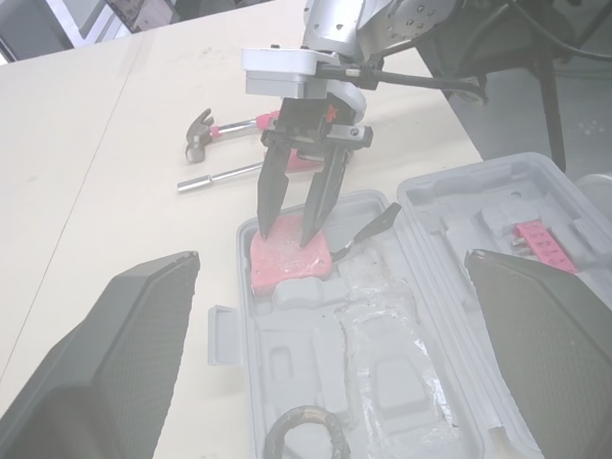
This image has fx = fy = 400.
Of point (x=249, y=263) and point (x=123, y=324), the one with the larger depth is point (x=249, y=263).
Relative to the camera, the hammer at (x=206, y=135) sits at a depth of 42 centimeters.
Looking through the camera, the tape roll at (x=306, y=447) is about 21 centimeters away.
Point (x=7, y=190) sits 45 centimeters from the camera.
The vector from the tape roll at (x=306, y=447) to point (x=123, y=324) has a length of 18 centimeters.
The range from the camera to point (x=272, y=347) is 25 centimeters.
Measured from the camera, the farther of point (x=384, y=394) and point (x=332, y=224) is point (x=332, y=224).
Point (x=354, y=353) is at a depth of 24 centimeters.
